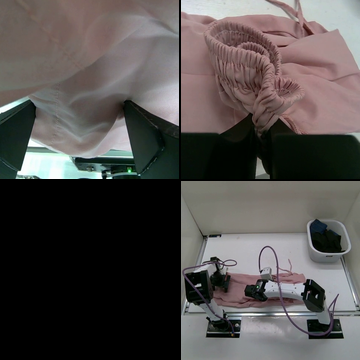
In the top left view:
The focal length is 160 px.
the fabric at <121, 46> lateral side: right
